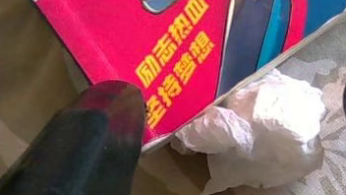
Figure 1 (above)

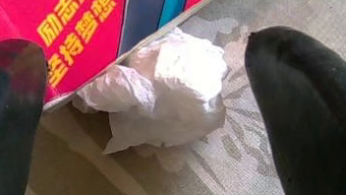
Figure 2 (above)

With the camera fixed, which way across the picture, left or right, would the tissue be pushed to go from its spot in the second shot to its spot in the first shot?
right

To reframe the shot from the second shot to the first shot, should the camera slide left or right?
left

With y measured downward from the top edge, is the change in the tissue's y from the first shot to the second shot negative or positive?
negative

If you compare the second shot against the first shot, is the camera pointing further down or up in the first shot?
up

